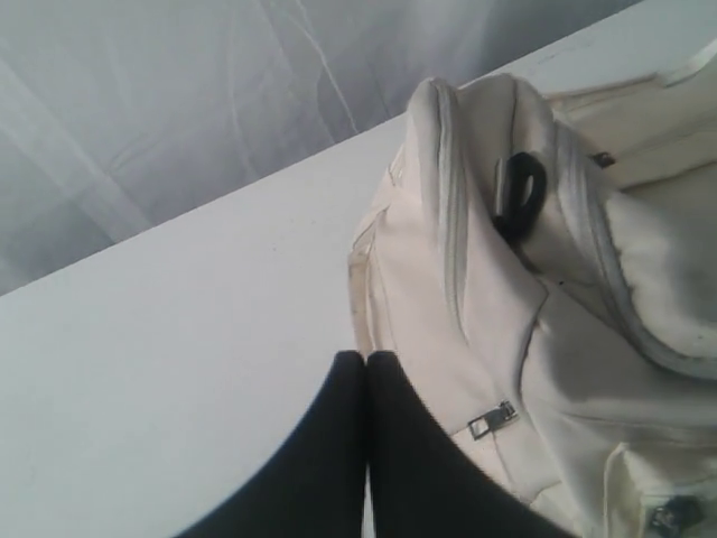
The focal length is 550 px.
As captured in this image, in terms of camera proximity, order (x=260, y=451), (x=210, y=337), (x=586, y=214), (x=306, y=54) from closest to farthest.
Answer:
(x=586, y=214) < (x=260, y=451) < (x=210, y=337) < (x=306, y=54)

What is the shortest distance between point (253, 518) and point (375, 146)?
61.7 cm

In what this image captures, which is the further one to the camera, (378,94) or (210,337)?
(378,94)

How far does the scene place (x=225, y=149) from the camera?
0.758 metres

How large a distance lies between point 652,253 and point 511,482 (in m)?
0.142

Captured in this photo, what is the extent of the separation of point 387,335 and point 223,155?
455 millimetres

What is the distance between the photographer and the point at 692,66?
53.0 cm

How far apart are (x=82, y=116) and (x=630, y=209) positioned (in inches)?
25.98

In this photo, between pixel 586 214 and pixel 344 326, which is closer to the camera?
pixel 586 214

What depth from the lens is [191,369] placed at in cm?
50.6

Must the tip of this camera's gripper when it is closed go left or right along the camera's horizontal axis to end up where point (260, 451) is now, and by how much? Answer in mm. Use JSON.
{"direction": "left", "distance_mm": 75}

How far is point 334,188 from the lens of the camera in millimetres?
627

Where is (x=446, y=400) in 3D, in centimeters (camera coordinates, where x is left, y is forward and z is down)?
(-5.4, 33.7, 9.5)

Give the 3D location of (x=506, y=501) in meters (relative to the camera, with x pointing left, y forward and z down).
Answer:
(-0.018, 0.066, 0.031)

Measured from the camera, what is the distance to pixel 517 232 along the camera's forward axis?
269 mm

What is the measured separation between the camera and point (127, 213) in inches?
31.12

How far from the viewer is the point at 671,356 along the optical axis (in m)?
0.213

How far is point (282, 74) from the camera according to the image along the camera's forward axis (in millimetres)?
709

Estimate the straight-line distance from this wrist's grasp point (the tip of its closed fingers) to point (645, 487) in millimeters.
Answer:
136

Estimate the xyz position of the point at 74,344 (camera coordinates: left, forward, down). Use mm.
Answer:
(300, 590, 106)

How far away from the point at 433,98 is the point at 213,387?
31.2 cm

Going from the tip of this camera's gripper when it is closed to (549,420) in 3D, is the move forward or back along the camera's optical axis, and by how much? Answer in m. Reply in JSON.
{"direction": "forward", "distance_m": 0.096}

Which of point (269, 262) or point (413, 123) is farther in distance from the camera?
point (269, 262)

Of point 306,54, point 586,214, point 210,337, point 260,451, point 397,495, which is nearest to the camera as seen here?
point 397,495

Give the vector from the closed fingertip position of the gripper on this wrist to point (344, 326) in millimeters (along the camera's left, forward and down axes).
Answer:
(13, 358, 40)

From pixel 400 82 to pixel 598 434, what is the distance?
0.614 metres

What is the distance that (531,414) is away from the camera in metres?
0.223
